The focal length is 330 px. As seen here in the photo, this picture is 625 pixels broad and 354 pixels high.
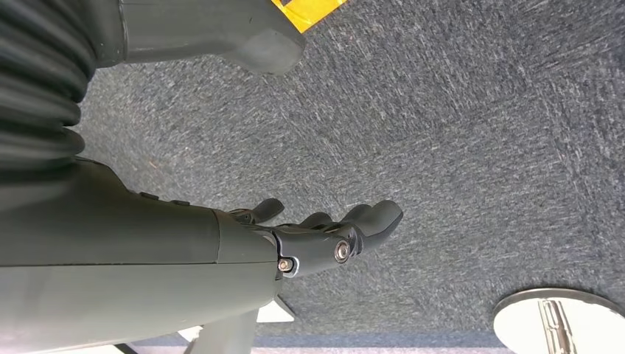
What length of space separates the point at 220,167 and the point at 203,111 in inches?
3.73

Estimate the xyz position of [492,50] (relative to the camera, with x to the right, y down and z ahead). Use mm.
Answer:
(180, -125, 328)

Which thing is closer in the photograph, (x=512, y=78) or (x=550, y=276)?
(x=512, y=78)

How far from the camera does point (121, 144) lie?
559 mm

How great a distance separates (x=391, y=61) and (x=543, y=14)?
0.466 feet

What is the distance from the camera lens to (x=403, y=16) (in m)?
0.34

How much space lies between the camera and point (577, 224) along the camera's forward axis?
41.2 cm

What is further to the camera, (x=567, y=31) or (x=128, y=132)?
(x=128, y=132)

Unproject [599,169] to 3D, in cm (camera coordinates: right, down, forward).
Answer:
(32.0, -0.7, 36.5)

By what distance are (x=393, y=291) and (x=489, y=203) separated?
24.8cm

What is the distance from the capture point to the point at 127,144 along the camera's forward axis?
1.819 feet

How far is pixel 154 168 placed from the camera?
0.57 m

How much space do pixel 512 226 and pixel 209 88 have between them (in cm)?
44.6

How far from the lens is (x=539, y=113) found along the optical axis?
1.142 feet

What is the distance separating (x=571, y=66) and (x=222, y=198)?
50.0cm

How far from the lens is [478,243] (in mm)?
470

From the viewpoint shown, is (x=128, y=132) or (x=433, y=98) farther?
(x=128, y=132)

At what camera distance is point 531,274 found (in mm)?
478

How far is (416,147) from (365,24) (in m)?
0.16

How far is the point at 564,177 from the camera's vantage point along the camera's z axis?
380mm

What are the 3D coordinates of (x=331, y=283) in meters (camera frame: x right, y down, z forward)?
(0.034, 0.204, 0.622)
